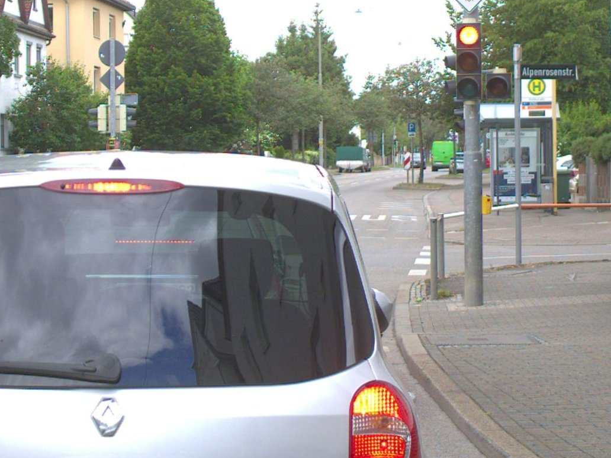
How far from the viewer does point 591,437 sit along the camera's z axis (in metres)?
11.0

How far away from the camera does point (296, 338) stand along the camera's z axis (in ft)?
15.9

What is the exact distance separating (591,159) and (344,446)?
54.2m

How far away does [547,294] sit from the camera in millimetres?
22530

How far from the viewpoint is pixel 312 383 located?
4.79 metres

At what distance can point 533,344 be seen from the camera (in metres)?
16.6

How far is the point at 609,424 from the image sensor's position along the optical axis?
37.4 feet

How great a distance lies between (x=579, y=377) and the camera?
13842mm

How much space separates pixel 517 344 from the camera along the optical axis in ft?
54.5

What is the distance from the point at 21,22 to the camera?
68435 mm

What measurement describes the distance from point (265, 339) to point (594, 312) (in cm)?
1525

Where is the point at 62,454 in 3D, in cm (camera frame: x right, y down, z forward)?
(-57, 52, 472)

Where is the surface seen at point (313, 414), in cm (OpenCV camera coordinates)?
(2, 44, 480)

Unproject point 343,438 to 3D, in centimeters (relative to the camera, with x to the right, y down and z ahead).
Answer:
(9, 49, 483)

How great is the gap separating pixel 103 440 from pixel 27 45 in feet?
236
